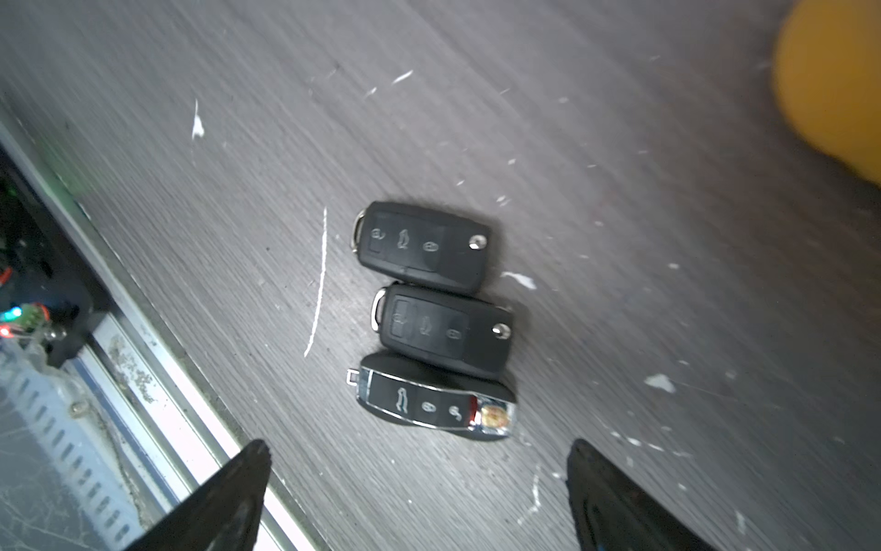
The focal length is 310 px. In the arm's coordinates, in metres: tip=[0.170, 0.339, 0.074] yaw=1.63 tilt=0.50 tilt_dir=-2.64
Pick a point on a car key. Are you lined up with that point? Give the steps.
Car key: pixel (408, 393)
Going straight down, the gripper lands at: (451, 397)
Gap right in the picture: about -0.019 m
Gap up in the picture: about 0.000 m
Picture right, in the arm's axes = (cos(yaw), sin(yaw)) = (cos(1.63), sin(1.63)) = (-0.059, 0.998)
Picture up, in the arm's axes = (-sin(yaw), cos(yaw)) = (-0.998, -0.059)
Move = gap right * picture right + gap up * picture up = -0.019 * (-0.059, 0.998) + 0.000 * (-0.998, -0.059) = (0.001, -0.019) m
New position = tip + move = (0.170, 0.339) + (0.001, -0.019) = (0.171, 0.320) m
Distance to move = sqrt(0.001^2 + (-0.019)^2) = 0.019 m
Lined up (within 0.02 m)? 0.019 < 0.02, so yes
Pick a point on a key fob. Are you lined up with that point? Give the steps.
Key fob: pixel (420, 245)
Going straight down, the gripper lands at: (451, 397)
Gap right in the picture: about -0.015 m
Gap up in the picture: about 0.063 m
Picture right, in the arm's axes = (cos(yaw), sin(yaw)) = (cos(1.63), sin(1.63)) = (-0.059, 0.998)
Picture up, in the arm's axes = (-sin(yaw), cos(yaw)) = (-0.998, -0.059)
Move = gap right * picture right + gap up * picture up = -0.015 * (-0.059, 0.998) + 0.063 * (-0.998, -0.059) = (-0.062, -0.019) m
New position = tip + move = (0.170, 0.339) + (-0.062, -0.019) = (0.108, 0.320) m
Distance to move = sqrt((-0.062)^2 + (-0.019)^2) = 0.065 m
Lined up (within 0.02 m)? 0.065 >= 0.02, so no
